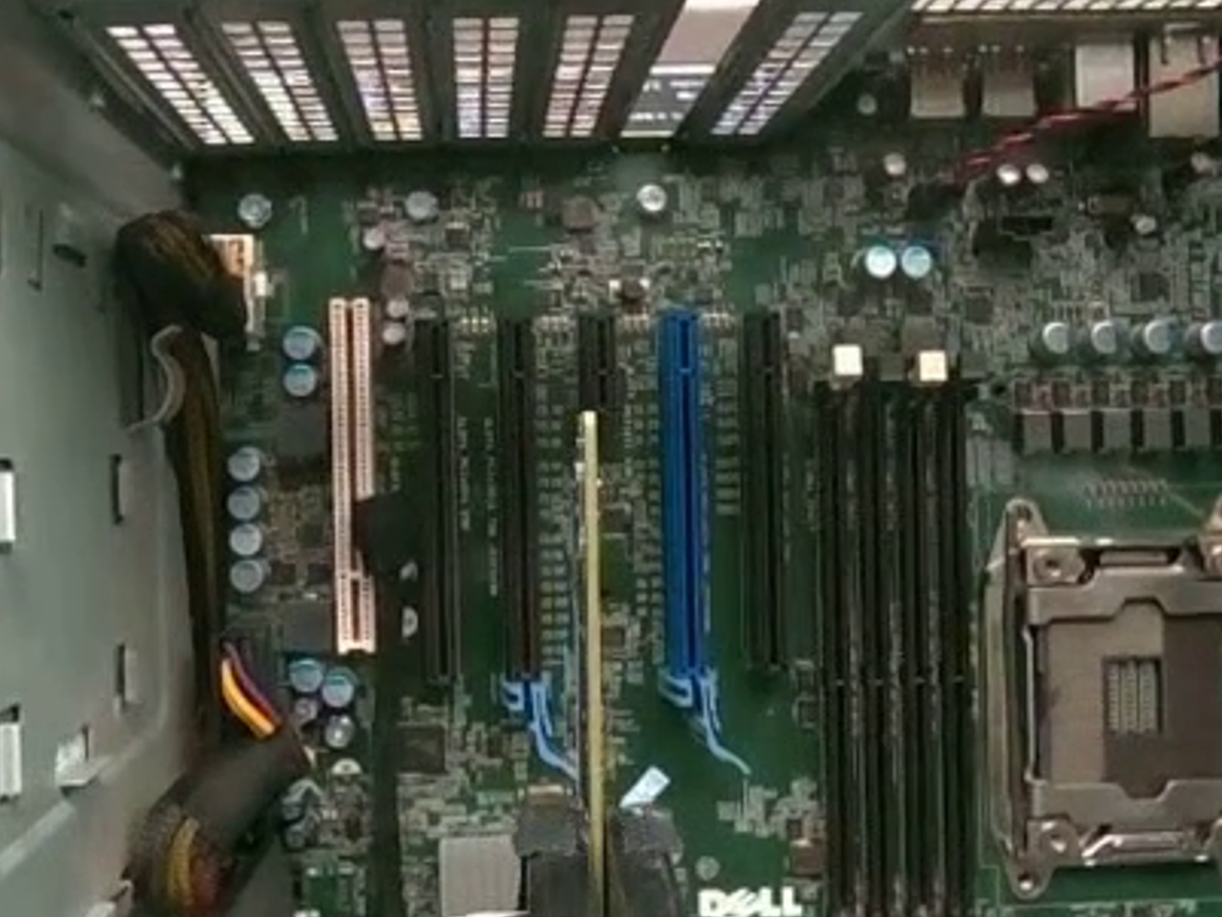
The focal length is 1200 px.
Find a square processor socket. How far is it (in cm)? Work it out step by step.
Pixel: (1129, 650)
Edge pixels: (1127, 542), (1141, 864)
Span in the image = sqrt((1141 - 1127)**2 + (864 - 542)**2) = 322 px
Real span ~ 8.2 cm
Distance from the camera = focal length * real span / span in the image = 1200 * 8.2 / 322 = 30.6 cm
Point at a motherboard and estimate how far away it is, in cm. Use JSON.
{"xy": [937, 443], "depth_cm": 30.5}
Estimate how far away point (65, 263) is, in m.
0.21
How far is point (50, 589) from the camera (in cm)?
20.2
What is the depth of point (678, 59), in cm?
23.9
